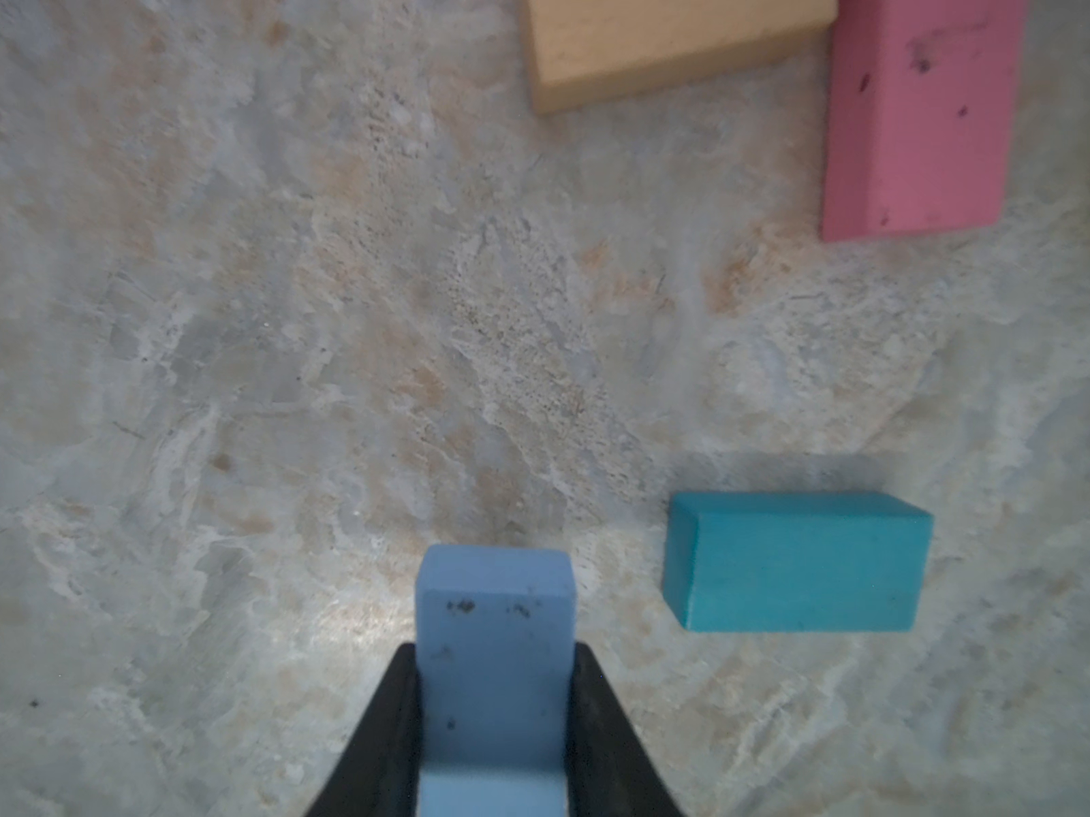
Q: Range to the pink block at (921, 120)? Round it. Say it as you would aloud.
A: four inches
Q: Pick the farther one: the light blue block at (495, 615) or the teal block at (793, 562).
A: the teal block
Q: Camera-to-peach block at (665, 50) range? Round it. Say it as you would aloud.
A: four inches
